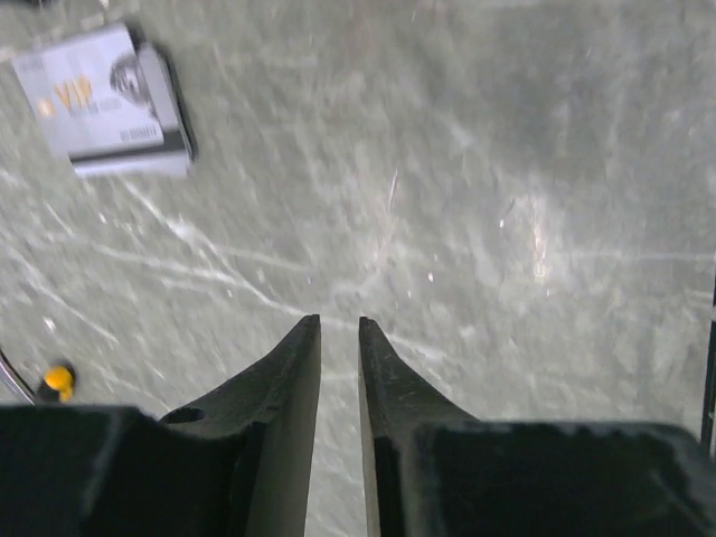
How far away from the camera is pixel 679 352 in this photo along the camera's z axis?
211 mm

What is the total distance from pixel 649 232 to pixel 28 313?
1.413ft

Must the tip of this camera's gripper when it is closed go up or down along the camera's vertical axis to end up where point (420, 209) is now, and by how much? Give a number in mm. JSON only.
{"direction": "up", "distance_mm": 46}

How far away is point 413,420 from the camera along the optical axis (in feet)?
0.242

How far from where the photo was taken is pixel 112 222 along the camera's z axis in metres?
0.302

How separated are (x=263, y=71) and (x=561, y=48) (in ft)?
0.414

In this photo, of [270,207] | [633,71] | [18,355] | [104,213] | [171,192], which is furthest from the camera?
[18,355]

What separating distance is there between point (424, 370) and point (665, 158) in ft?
0.502

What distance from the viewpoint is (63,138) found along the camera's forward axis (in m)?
0.271

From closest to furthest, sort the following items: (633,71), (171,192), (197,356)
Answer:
(633,71)
(171,192)
(197,356)

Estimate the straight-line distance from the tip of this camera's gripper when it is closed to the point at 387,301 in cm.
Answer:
10.7

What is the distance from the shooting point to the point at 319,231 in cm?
25.0

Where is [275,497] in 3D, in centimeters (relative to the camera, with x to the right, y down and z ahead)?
(-1.2, 3.4, 7.1)

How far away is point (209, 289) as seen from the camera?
0.298 m

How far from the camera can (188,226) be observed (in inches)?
11.05

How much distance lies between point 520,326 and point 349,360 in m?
0.101

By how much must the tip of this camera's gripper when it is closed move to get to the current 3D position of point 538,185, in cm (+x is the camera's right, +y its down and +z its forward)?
(8.1, -5.3, 5.1)

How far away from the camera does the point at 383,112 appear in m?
0.210

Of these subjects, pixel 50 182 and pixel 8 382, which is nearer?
pixel 50 182

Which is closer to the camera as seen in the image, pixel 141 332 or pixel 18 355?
pixel 141 332

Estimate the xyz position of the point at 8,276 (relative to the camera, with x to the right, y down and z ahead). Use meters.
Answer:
(-0.271, 0.006, 0.372)

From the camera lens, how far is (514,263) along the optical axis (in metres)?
0.220

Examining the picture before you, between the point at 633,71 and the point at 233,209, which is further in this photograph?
the point at 233,209

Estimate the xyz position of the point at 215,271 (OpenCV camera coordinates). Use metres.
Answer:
(-0.085, 0.002, 0.289)

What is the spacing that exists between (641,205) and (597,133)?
34 millimetres

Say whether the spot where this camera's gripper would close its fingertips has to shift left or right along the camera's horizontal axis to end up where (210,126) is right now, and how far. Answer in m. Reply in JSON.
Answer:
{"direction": "left", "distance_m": 0.069}
